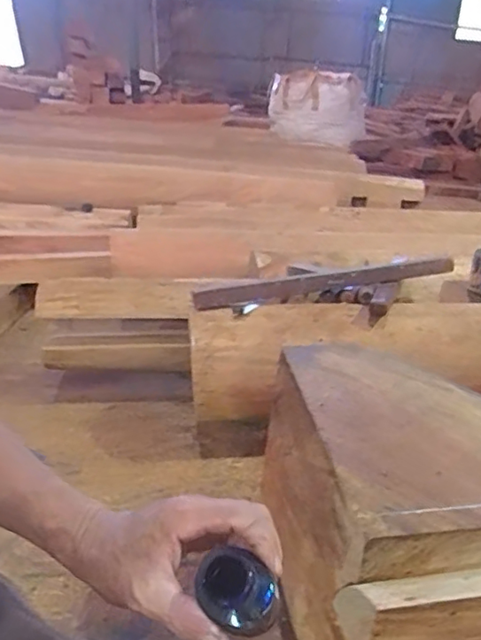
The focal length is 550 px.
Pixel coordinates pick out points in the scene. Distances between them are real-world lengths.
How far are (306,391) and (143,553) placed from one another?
0.315 m

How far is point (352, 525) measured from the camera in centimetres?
42.7

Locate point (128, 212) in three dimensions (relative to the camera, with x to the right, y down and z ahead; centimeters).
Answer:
(-41.0, -38.8, 227.8)

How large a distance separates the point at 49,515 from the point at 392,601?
246mm

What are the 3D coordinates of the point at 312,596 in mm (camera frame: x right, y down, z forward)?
(74, 286, 529)

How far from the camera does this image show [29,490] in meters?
0.386

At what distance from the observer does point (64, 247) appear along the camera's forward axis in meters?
1.977

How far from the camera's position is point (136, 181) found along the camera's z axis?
2.532 m

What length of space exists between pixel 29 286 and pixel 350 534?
155.4cm

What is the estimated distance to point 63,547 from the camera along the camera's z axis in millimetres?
371

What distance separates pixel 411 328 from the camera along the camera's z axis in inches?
42.67

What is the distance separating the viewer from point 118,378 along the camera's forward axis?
1.449m

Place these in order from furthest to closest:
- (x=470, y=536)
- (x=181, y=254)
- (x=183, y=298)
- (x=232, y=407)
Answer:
(x=181, y=254) → (x=183, y=298) → (x=232, y=407) → (x=470, y=536)

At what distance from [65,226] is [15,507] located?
1949 mm

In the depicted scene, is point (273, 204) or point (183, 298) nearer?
point (183, 298)

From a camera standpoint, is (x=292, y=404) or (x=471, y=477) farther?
(x=292, y=404)

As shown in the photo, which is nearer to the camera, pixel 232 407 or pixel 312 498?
pixel 312 498

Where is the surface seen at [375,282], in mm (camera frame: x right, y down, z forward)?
(293, -75, 1175)

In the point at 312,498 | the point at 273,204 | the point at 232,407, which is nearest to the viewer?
the point at 312,498

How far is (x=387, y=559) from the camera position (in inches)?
15.91

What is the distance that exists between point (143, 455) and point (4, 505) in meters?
0.779

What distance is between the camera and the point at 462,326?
1.086 m

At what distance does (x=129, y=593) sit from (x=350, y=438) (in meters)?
0.274
